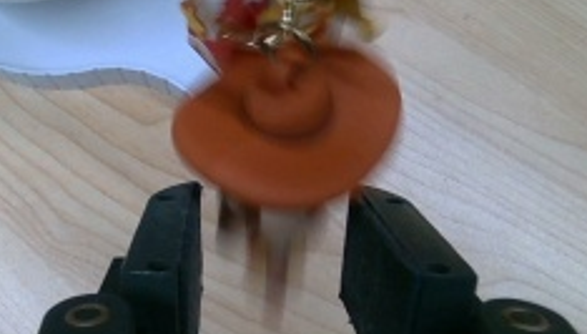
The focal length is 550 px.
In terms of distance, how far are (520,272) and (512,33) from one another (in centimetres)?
10.3

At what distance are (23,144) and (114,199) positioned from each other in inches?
1.90

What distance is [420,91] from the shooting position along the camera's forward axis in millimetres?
246

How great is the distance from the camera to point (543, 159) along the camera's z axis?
242 millimetres

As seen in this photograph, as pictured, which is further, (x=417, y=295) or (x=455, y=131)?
(x=455, y=131)

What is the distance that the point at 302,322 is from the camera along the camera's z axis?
0.220 m

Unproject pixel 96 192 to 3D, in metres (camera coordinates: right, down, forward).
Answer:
(-0.085, 0.011, 0.226)

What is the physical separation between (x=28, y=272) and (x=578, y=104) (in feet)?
0.800

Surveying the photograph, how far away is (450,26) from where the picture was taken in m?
0.254

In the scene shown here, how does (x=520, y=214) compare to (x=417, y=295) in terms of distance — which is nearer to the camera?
(x=417, y=295)

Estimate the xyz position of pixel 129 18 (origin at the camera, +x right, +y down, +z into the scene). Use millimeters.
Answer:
(-70, -62, 229)

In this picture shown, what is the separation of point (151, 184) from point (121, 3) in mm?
78

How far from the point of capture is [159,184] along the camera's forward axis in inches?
9.00

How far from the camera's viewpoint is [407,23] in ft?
0.829

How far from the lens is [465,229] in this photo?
0.233 meters

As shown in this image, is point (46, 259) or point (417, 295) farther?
point (46, 259)

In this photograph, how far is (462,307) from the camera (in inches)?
2.97

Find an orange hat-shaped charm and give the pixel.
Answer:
(284, 124)
